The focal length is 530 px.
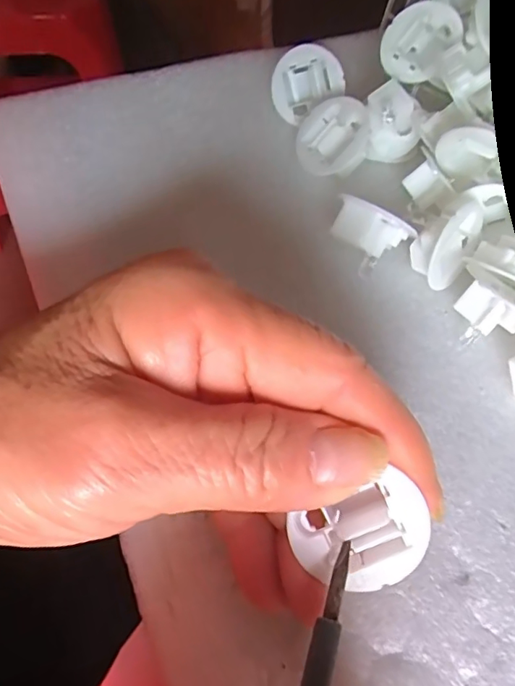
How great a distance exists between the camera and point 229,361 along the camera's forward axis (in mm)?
112

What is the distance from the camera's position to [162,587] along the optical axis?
14.8 centimetres

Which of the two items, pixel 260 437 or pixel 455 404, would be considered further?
pixel 455 404

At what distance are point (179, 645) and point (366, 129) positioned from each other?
0.636 ft

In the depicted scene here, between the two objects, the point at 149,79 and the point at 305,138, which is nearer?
the point at 305,138

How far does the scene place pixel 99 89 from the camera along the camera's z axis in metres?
0.249

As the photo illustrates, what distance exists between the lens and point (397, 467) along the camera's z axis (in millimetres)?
122

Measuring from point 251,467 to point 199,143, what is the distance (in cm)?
18.0

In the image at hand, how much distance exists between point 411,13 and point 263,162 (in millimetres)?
82

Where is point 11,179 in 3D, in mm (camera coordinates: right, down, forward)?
(-102, -68, 222)

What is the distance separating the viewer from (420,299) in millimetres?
200

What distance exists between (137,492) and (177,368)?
26 millimetres

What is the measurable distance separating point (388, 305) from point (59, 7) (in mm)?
870

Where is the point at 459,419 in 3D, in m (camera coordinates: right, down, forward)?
(0.067, 0.025, 0.173)

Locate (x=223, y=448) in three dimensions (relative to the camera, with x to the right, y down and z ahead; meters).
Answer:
(-0.007, 0.021, 0.104)

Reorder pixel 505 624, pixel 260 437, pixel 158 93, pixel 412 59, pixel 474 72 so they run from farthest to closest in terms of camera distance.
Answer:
pixel 158 93, pixel 412 59, pixel 474 72, pixel 505 624, pixel 260 437

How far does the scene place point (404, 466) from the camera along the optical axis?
122mm

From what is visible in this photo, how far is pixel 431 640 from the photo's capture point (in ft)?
0.456

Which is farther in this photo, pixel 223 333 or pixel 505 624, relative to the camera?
pixel 505 624

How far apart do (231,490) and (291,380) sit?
0.027m

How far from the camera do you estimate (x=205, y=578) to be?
14.7cm

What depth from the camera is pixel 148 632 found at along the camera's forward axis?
0.472 ft

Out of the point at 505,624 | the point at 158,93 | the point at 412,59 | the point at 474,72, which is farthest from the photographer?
the point at 158,93
